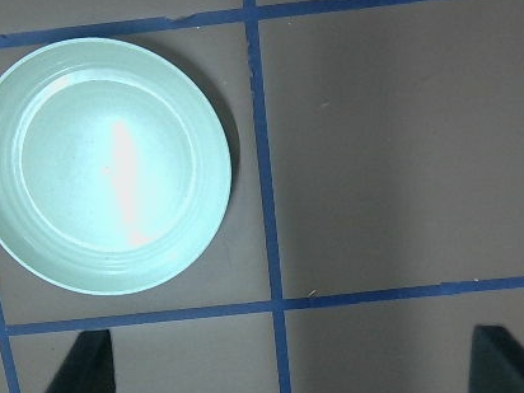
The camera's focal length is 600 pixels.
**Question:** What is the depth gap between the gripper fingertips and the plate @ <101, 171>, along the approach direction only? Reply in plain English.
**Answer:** Something like 31.1 cm.

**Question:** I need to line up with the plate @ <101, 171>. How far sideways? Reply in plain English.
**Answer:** About 13.4 cm to the left, I think.

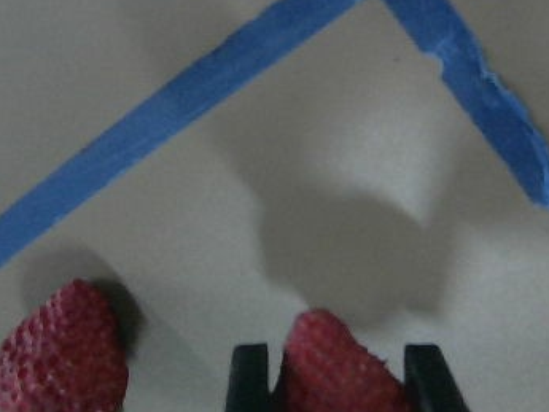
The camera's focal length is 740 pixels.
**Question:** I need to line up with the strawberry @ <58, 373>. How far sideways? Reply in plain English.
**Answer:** About 6.1 cm to the left, I think.

